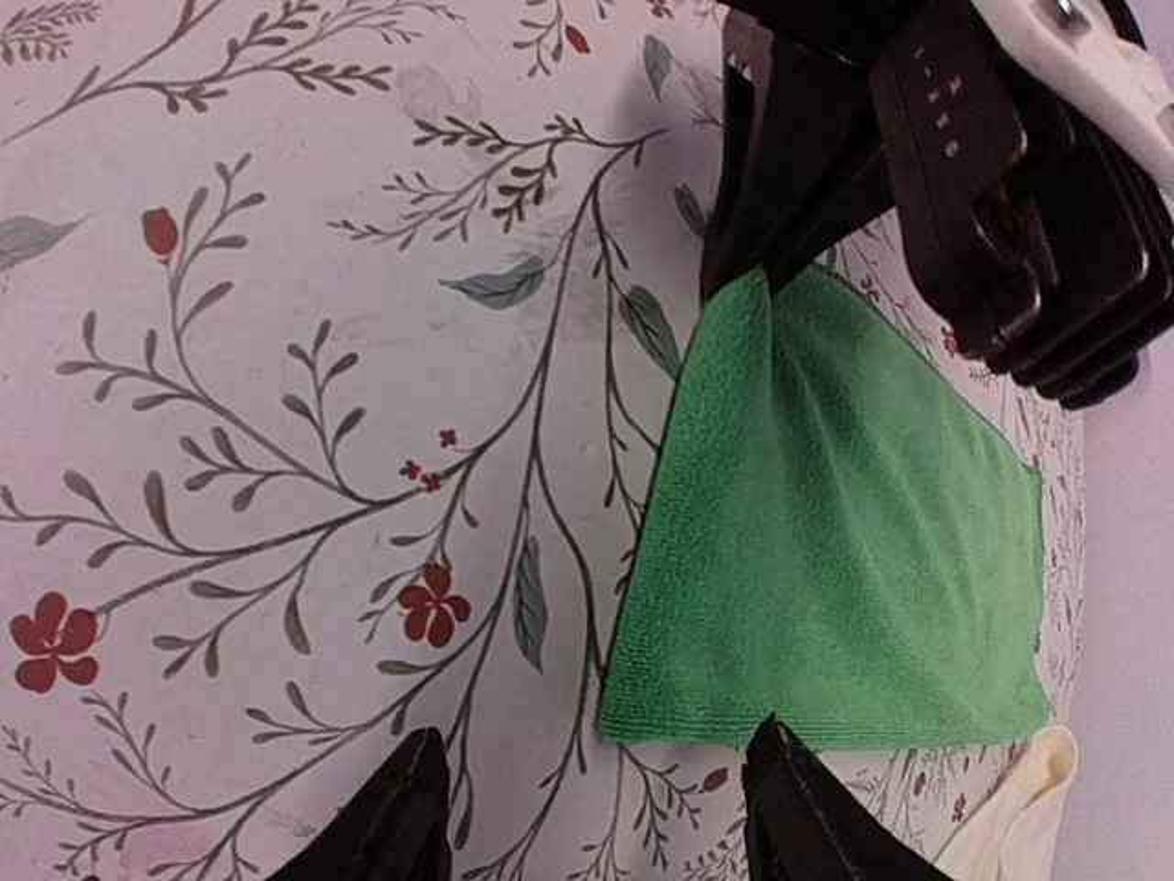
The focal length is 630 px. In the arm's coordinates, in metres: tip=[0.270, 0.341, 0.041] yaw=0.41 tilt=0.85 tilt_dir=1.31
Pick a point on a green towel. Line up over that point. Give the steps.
Green towel: pixel (837, 577)
Where the gripper would land: (503, 714)
Gap right in the image ≈ 0.106 m
Gap up in the image ≈ 0.024 m
Image right, in the arm's axes = (cos(yaw), sin(yaw)) = (cos(0.41), sin(0.41)) = (0.917, 0.399)
Image up, in the arm's axes = (-sin(yaw), cos(yaw)) = (-0.399, 0.917)
Move = gap right · image right + gap up · image up = 0.106 · (0.917, 0.399) + 0.024 · (-0.399, 0.917) = (0.088, 0.064) m
New position = tip + move = (0.270, 0.341) + (0.088, 0.064) = (0.358, 0.405) m
Length of the move = √(0.088² + 0.064²) = 0.109 m
Lined up already (within 0.02 m)? 0.109 ≥ 0.02, so no
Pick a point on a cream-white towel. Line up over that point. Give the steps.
Cream-white towel: pixel (1004, 843)
Where the gripper would land: (503, 714)
Gap right in the image ≈ 0.313 m
Gap up in the image ≈ -0.160 m
Image right, in the arm's axes = (cos(yaw), sin(yaw)) = (cos(0.41), sin(0.41)) = (0.917, 0.399)
Image up, in the arm's axes = (-sin(yaw), cos(yaw)) = (-0.399, 0.917)
Move = gap right · image right + gap up · image up = 0.313 · (0.917, 0.399) + (-0.160) · (-0.399, 0.917) = (0.351, -0.022) m
New position = tip + move = (0.270, 0.341) + (0.351, -0.022) = (0.621, 0.319) m
Length of the move = √(0.351² + (-0.022)²) = 0.352 m
Lined up already (within 0.02 m)? 0.352 ≥ 0.02, so no
